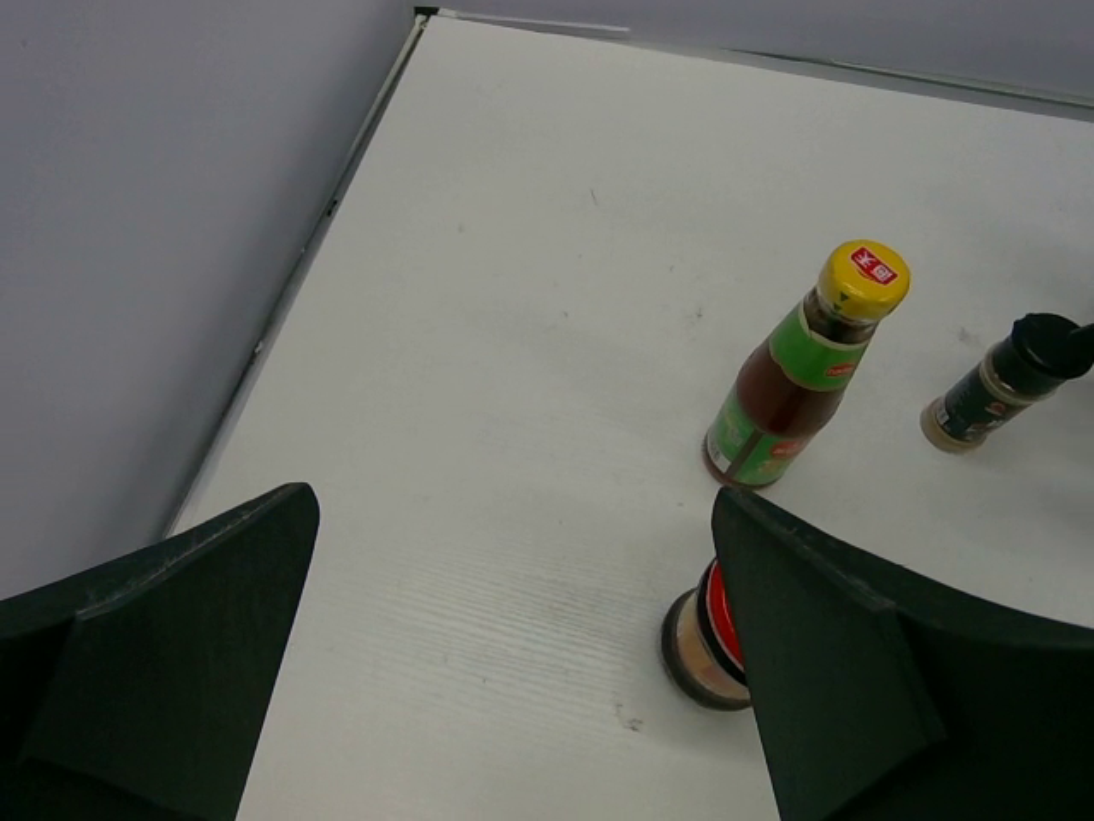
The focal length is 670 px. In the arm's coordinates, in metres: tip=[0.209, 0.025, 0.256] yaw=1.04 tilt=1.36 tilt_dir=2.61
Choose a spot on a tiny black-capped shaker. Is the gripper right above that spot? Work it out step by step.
Tiny black-capped shaker: at (1046, 351)
Spot straight below the gripper: (527, 658)
Offset right in the image ≈ 0.268 m
Offset up in the image ≈ 0.135 m
Image right, in the arm's axes = (cos(yaw), sin(yaw)) = (cos(1.04), sin(1.04)) = (0.506, 0.862)
Image up, in the arm's axes = (-sin(yaw), cos(yaw)) = (-0.862, 0.506)
Move = offset right × image right + offset up × image up = 0.268 × (0.506, 0.862) + 0.135 × (-0.862, 0.506) = (0.019, 0.299) m
New position = tip + move = (0.209, 0.025) + (0.019, 0.299) = (0.228, 0.324) m
Distance to move = √(0.019² + 0.299²) = 0.300 m
Lined up (within 0.02 m)? 0.300 ≥ 0.02, so no
